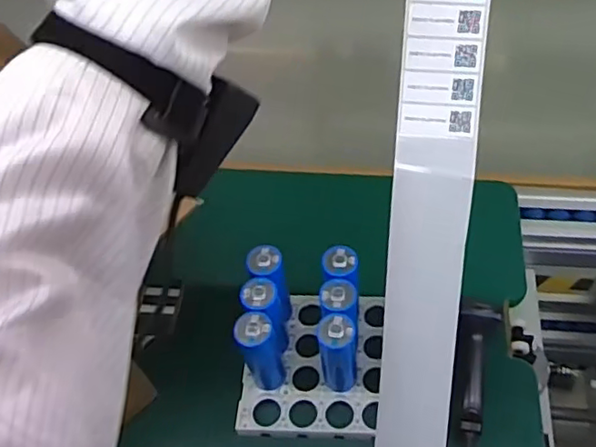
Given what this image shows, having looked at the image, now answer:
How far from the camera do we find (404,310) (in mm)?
421

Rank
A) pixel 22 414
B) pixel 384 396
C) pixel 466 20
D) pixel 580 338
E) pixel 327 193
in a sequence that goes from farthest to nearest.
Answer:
pixel 580 338 > pixel 327 193 > pixel 384 396 > pixel 466 20 > pixel 22 414

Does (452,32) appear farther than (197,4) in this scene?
Yes

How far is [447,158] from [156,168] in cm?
19.8

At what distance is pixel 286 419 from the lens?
27.36 inches

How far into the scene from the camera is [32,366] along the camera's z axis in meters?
0.25

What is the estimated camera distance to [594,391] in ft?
3.89

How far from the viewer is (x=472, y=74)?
1.304 feet

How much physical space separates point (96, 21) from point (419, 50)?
221mm

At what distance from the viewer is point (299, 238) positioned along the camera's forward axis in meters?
0.90

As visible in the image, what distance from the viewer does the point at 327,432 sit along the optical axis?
685 millimetres

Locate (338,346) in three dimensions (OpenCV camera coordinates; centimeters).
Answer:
(4.2, 12.6, 60.7)

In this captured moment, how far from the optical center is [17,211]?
0.818 ft

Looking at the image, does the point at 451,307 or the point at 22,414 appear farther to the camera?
the point at 451,307

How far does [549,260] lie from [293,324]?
468mm

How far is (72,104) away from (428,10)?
244mm

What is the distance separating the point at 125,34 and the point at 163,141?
5.6cm

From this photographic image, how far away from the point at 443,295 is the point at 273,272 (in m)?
0.29

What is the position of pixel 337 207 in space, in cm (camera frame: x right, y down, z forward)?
(6.1, -2.4, 90.3)

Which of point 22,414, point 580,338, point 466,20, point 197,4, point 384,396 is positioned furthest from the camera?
point 580,338

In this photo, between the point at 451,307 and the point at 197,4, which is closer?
the point at 197,4

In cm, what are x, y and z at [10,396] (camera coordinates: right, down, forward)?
(-11.1, 6.7, 24.0)

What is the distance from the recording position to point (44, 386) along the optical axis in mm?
248
